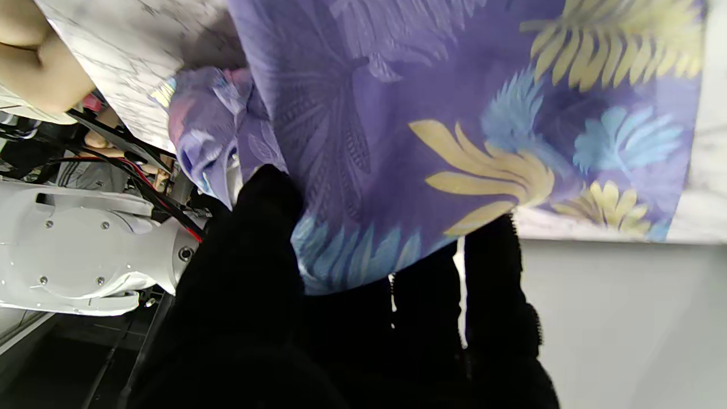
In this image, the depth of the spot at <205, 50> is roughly 29 centimeters.
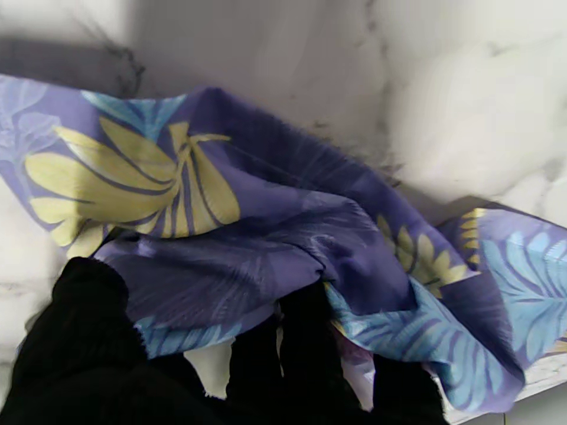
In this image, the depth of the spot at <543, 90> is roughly 12 centimeters.
